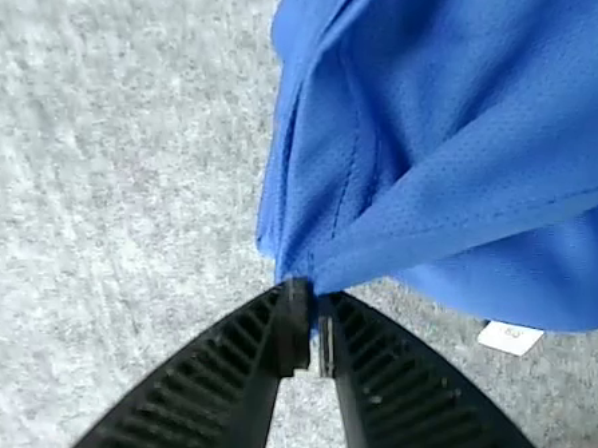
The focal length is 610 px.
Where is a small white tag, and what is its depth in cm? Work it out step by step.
Position in the image: (509, 339)
Endpoints: (482, 331), (534, 344)
Size in the image = √((534 - 482)² + (344 - 331)²) = 54 px
Real size ≈ 1.5 cm
Depth = focal length · real size / size in the image = 610 · 1.5 / 54 = 16.9 cm
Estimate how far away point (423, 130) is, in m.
0.14
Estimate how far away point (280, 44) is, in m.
0.14
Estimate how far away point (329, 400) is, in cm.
18.6
